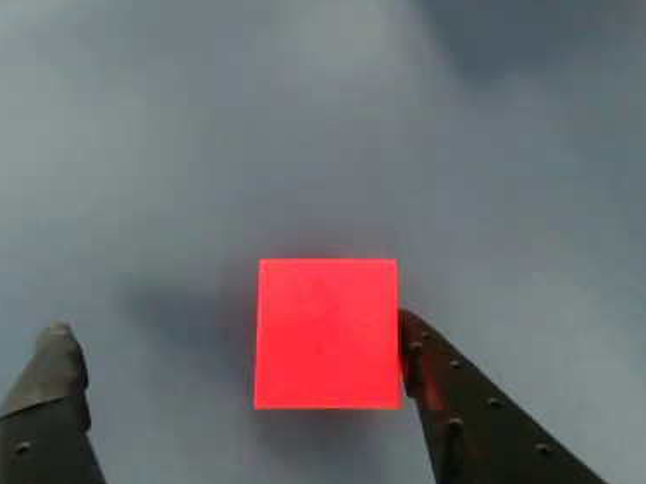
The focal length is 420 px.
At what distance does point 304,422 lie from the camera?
15.3 centimetres

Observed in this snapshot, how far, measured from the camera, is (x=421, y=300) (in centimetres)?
15.8

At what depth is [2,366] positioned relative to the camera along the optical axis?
0.156m

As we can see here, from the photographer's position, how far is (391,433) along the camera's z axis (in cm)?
15.3

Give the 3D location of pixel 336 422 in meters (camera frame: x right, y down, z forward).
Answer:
(0.004, 0.061, 0.153)

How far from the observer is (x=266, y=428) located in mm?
154

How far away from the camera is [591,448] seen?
0.154 m

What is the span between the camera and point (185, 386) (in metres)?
0.155

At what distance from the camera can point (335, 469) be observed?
0.153 metres

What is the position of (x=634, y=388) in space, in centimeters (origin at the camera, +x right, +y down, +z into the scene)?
(10.8, 5.0, 15.7)

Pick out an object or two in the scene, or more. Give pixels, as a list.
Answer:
- red cube [328,331]
